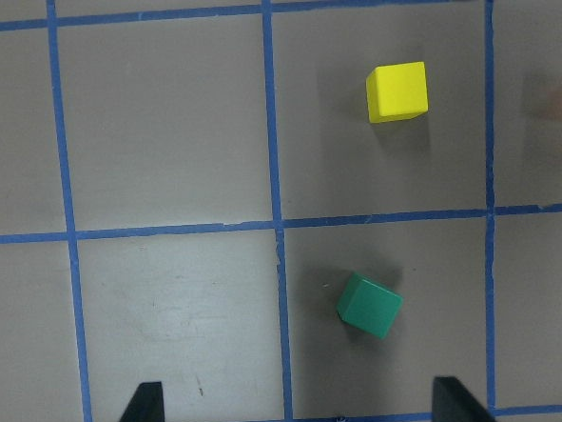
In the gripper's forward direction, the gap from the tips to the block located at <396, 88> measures 30.3 cm.
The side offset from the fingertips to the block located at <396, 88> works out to 12.1 cm right.
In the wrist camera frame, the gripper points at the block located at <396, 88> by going up.
